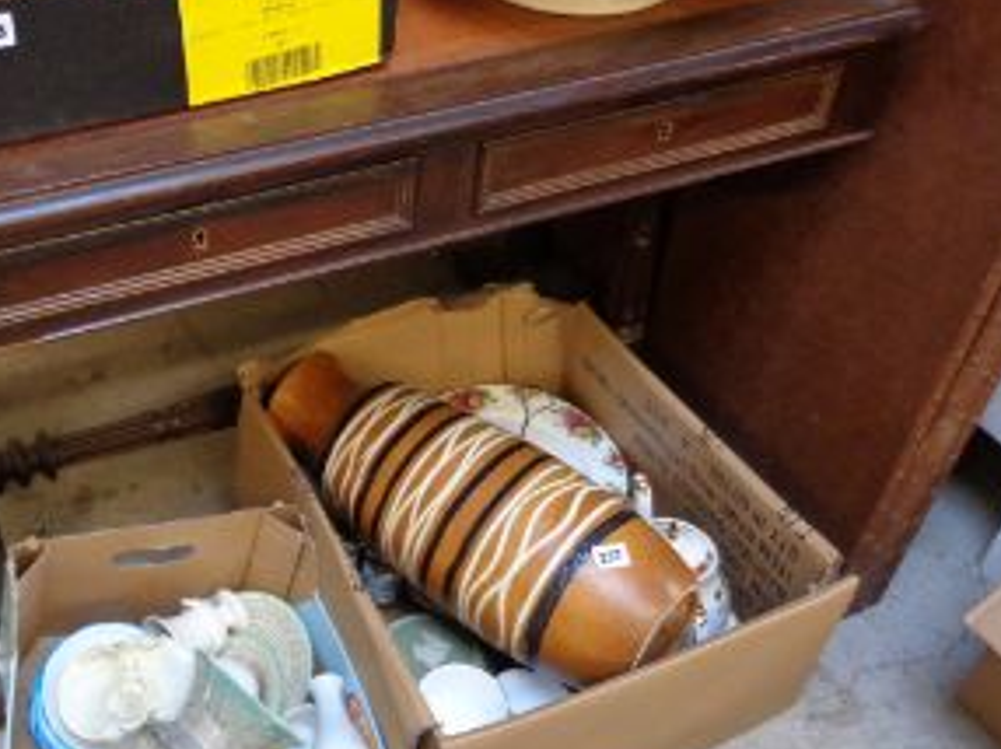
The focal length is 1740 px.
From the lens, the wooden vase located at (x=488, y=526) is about 1.65 m away.
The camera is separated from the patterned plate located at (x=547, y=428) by 1.89 m.
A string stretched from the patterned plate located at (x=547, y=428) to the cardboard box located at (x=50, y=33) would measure 0.82 m.
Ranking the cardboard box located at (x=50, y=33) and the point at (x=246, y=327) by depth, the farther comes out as the point at (x=246, y=327).
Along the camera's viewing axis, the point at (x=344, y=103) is 1.38 m out.
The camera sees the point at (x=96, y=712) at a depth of 1.58 m.
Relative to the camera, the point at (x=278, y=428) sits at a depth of 1.81 m.
